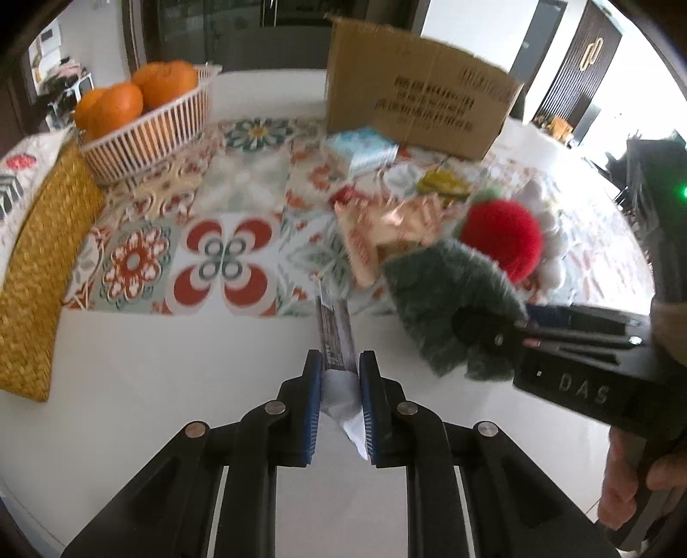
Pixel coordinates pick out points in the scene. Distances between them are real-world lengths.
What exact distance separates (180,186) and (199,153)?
0.06 m

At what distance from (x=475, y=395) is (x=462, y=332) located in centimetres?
7.4

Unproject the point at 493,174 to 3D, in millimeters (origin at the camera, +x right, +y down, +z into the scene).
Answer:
(228, -175, 318)

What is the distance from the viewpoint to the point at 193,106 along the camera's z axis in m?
0.23

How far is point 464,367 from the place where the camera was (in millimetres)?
181

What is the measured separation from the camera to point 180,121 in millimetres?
223

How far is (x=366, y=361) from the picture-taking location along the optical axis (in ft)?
0.36

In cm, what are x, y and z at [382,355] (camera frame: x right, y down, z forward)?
(2.9, 4.4, 17.9)

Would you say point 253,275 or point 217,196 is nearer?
point 253,275

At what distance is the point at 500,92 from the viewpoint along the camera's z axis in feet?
0.68

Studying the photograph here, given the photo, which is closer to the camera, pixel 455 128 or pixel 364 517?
pixel 364 517

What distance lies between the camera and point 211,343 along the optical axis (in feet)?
0.55

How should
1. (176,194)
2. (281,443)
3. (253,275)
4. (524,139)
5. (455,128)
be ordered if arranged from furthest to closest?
1. (524,139)
2. (455,128)
3. (176,194)
4. (253,275)
5. (281,443)

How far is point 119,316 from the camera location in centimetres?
16.1

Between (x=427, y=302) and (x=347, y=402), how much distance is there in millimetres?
77

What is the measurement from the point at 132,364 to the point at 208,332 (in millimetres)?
72

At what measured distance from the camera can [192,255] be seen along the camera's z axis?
0.20 m

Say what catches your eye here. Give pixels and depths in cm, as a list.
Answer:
- dark-and-white wrapped packet (338,343): 12.9 cm
